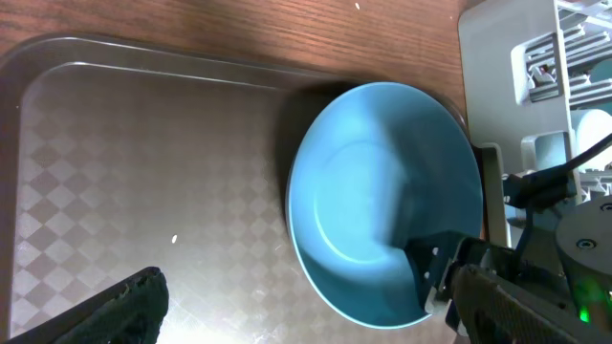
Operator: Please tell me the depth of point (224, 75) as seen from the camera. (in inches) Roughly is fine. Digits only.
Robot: 10
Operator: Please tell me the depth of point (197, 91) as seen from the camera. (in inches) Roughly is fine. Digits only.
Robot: 10
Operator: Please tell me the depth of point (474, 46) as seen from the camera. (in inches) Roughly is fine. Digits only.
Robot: 14
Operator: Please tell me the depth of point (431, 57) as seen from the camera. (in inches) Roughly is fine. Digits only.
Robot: 14
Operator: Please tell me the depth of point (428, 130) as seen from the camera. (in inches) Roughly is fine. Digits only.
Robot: 12
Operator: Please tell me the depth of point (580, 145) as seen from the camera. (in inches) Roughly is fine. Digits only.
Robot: 12
